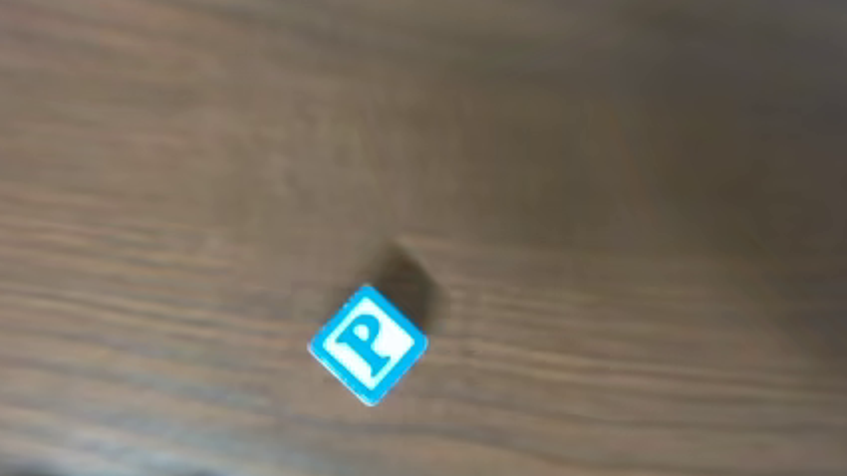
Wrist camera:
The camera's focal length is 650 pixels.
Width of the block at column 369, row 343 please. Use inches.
1.2 inches.
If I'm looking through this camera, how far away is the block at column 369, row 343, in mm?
217 millimeters.
